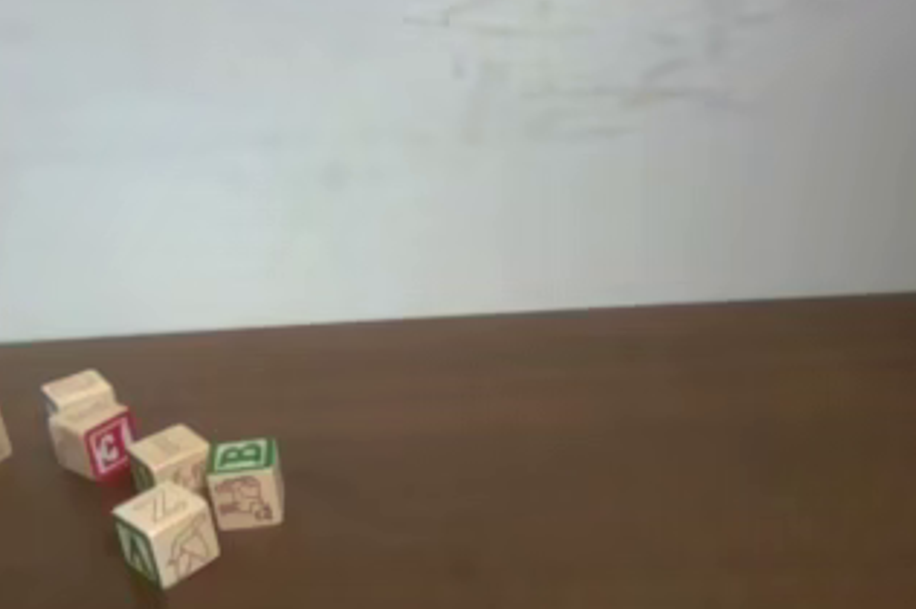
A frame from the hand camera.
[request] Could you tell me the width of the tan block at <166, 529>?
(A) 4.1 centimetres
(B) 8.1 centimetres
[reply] (A) 4.1 centimetres
